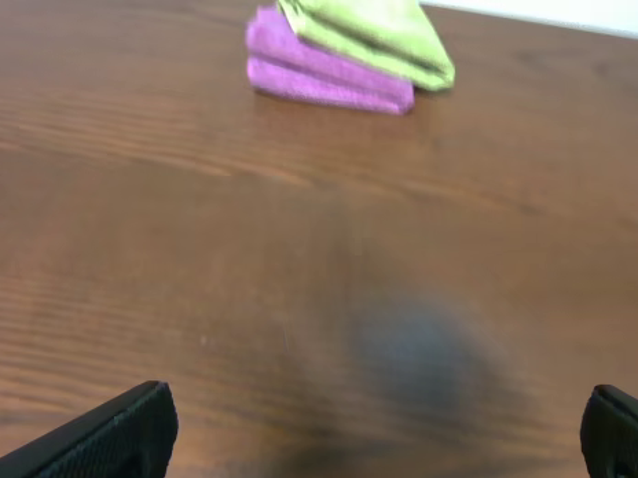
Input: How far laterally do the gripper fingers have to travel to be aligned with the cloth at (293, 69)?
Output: About 6.9 centimeters to the left.
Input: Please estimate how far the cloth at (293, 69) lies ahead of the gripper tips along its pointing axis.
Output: 33.6 centimeters along the approach axis.
